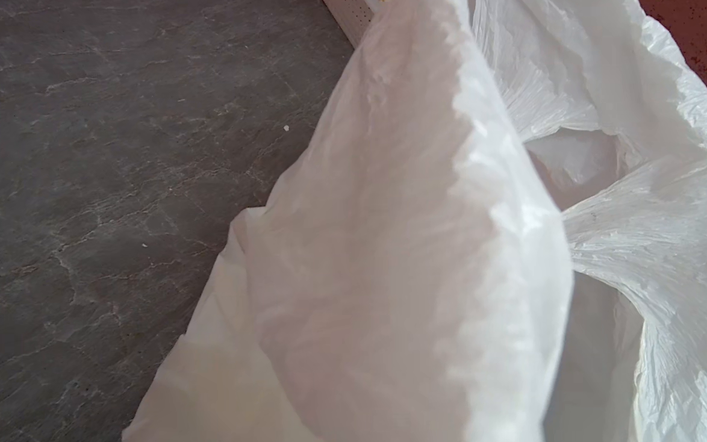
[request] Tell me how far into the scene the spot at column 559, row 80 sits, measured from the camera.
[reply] It's about 143 mm away.
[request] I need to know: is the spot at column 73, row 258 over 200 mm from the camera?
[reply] Yes
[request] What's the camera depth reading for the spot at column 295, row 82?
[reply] The spot at column 295, row 82 sits about 487 mm away.
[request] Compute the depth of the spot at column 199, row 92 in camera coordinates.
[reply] Somewhere near 449 mm.
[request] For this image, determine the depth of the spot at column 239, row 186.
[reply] Somewhere near 384 mm.
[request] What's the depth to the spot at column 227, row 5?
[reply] Roughly 551 mm from the viewpoint.
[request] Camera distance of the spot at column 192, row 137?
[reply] It's 411 mm away.
